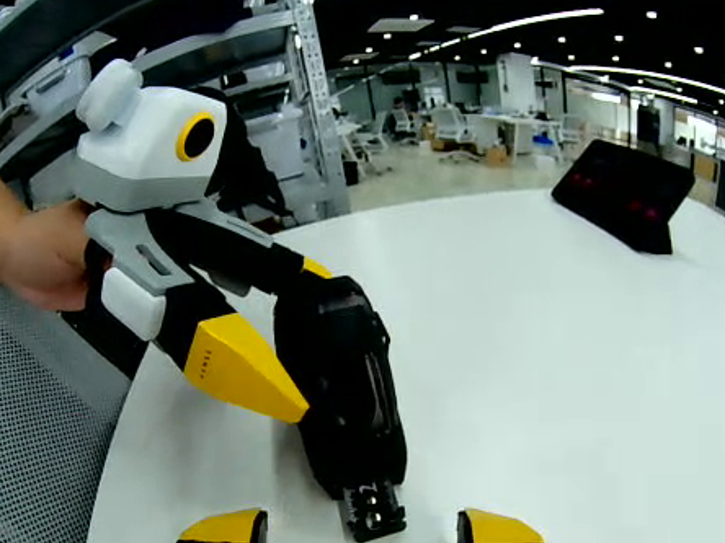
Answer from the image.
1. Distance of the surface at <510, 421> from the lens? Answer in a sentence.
The distance from the camera to the surface at <510, 421> comes out to 6.5 in.
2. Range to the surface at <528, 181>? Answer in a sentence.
The estimated depth of the surface at <528, 181> from the camera is 123.5 in.
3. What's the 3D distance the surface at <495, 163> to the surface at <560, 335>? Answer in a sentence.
The vector from the surface at <495, 163> to the surface at <560, 335> has a length of 164.5 in.
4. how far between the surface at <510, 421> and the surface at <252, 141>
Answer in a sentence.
The distance of the surface at <510, 421> from the surface at <252, 141> is about 44.4 in.
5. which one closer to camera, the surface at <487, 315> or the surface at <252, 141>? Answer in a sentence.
For the surface at <487, 315> versus the surface at <252, 141>, closer to the camera is the surface at <487, 315>.
